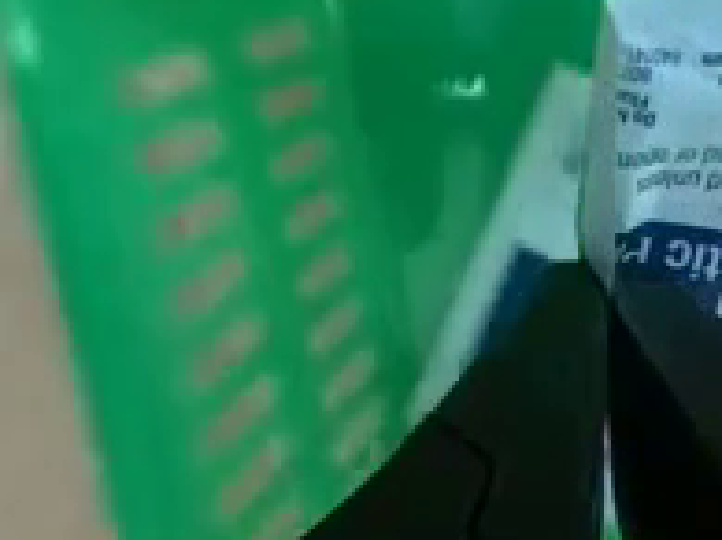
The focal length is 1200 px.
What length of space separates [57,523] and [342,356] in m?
0.058

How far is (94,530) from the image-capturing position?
18.5 centimetres

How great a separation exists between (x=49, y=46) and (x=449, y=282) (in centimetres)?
6.9

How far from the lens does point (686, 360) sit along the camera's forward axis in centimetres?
8.3

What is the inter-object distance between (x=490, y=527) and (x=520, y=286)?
0.092m

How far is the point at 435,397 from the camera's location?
161 mm

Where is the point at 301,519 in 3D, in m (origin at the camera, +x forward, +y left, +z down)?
(0.140, 0.006, 0.027)

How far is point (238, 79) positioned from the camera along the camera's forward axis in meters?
0.134

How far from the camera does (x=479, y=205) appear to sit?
0.154 metres

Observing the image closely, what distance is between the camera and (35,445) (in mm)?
183

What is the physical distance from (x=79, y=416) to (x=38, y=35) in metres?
0.087

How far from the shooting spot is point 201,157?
0.125 meters

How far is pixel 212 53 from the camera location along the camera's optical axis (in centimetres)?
12.8

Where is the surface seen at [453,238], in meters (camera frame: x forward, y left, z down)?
(0.156, -0.012, -0.004)

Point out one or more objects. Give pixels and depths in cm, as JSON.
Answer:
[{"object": "green basket", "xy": [261, 131], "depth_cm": 13.8}]
